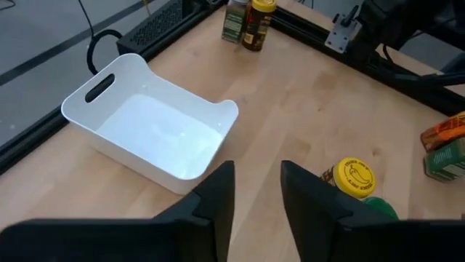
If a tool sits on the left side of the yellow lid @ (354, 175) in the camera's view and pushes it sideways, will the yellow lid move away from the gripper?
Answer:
yes
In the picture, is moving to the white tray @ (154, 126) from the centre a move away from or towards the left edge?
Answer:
towards
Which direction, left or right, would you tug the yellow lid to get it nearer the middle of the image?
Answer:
left
